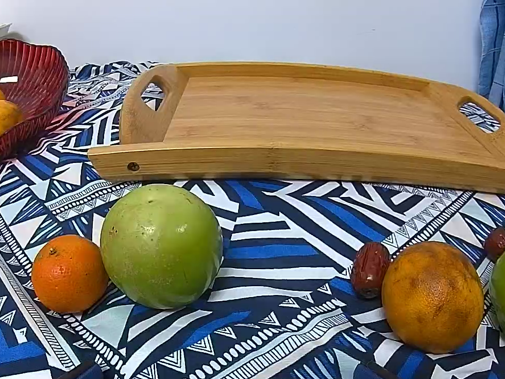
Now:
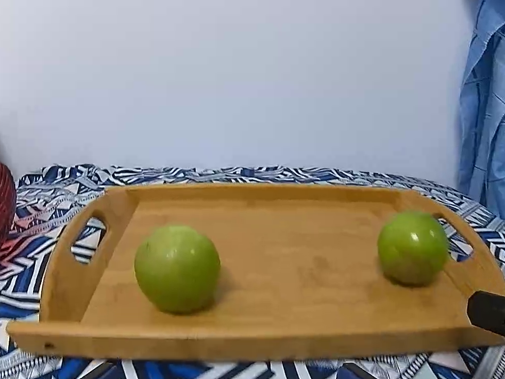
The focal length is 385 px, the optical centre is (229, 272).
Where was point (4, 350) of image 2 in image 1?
[77, 185]
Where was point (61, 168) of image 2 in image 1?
[95, 67]
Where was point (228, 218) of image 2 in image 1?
[278, 88]
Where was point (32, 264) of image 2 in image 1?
[90, 127]
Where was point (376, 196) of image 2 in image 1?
[408, 84]
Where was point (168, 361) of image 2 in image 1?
[248, 178]
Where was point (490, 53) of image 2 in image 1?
out of view
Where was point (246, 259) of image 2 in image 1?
[302, 113]
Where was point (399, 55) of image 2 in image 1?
out of view
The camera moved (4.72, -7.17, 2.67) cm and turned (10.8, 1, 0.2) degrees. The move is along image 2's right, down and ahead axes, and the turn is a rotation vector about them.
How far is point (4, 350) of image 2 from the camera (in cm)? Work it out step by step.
Match in image 1: (77, 185)
Lens distortion: too large to triangulate
Depth by eye ≈ 24.6 cm
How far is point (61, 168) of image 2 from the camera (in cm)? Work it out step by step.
Match in image 1: (95, 67)
Lens distortion: too large to triangulate
Depth by eye ≈ 64.9 cm
